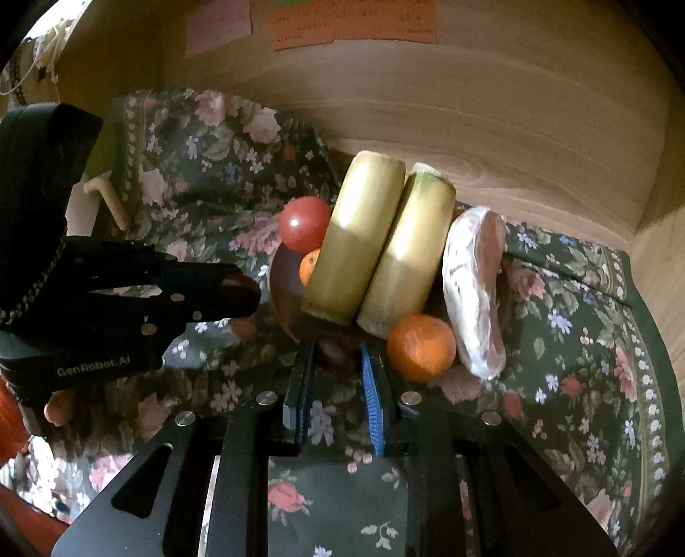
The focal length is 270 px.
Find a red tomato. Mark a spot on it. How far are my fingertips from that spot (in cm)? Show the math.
Where the fingertips would meet: pixel (337, 356), depth ≈ 12.9 cm
Red tomato: pixel (305, 217), depth ≈ 19.6 cm
Ahead = object depth - fingertip depth = 19.6 - 12.9 = 6.7 cm
Right of the fingertips ≈ -2.4 cm
Down from the fingertips ≈ -8.7 cm
Total distance = √(ahead² + right² + down²) = √(6.7² + (-2.4)² + (-8.7)²) = 11.2 cm
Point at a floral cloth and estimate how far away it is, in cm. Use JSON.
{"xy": [208, 169], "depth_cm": 26.5}
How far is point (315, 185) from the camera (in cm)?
30.9
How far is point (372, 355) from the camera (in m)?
0.105
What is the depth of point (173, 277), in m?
0.134
